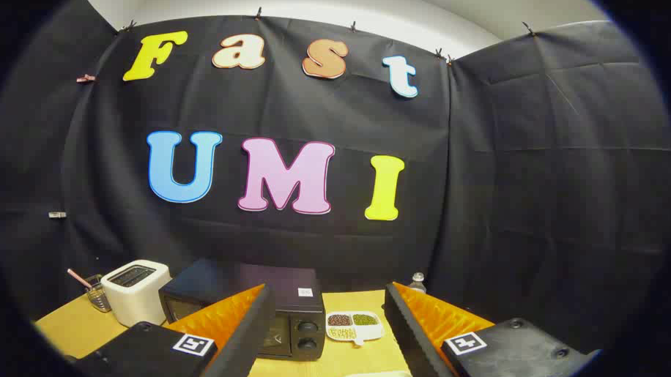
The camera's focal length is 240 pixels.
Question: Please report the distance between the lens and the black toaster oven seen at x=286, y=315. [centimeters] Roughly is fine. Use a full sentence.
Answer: The estimated depth of the black toaster oven seen at x=286, y=315 from the camera is 36 cm.

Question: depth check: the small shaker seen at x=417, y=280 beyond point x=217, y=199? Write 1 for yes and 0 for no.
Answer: 0

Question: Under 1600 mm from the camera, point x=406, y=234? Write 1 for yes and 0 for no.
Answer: 1

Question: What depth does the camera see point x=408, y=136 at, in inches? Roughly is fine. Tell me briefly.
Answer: Point x=408, y=136 sits 42 in from the camera.

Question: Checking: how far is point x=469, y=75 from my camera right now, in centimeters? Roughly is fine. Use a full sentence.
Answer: Relative to the camera, point x=469, y=75 sits at a depth of 96 cm.

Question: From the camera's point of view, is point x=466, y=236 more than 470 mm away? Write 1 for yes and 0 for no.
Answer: 1

